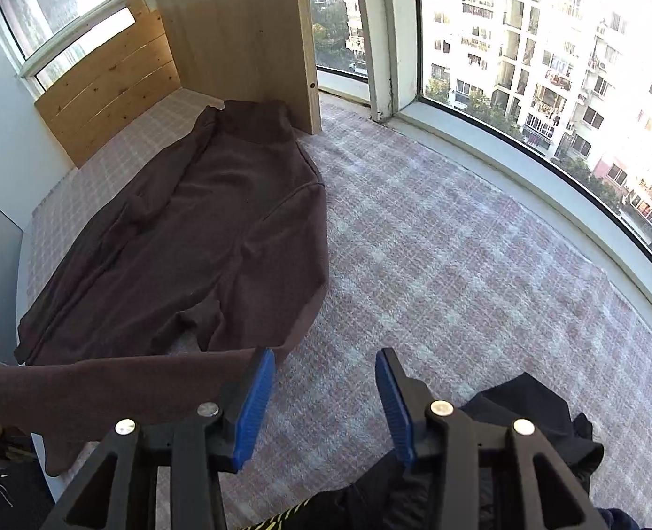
**how far away is the surface at (423, 176) from the surface at (121, 332)
Use centimetres. Tell me briefly.**
approx 39.5 centimetres

**distance from camera to the surface at (345, 104) in centimetres? Tell me briefly.**
Roughly 42.5 centimetres from the viewpoint.

**The surface at (564, 344) to the surface at (438, 75), how far in centimetres? Tell me briefly.**
Estimated: 36.7 centimetres.

